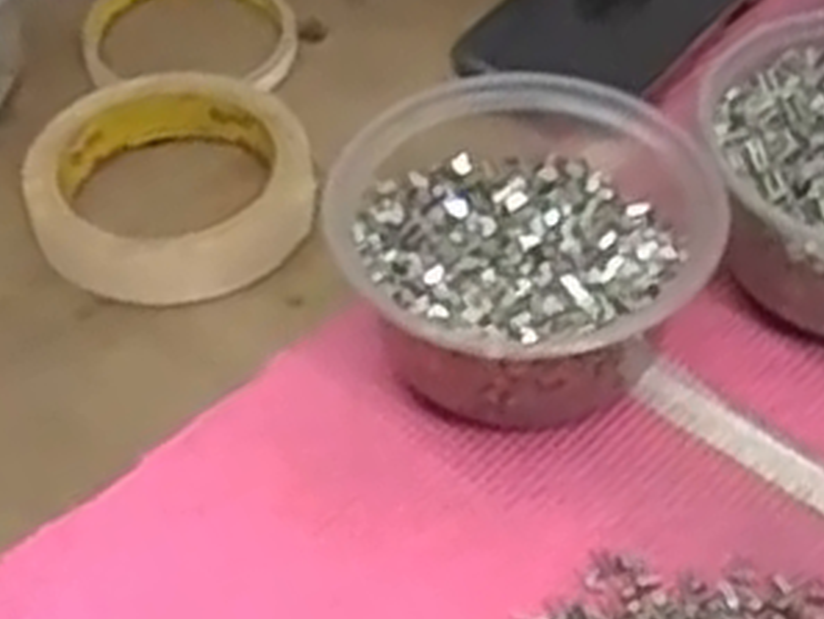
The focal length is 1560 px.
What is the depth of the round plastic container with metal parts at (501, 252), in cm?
48.2
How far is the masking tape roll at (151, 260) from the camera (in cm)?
55.3
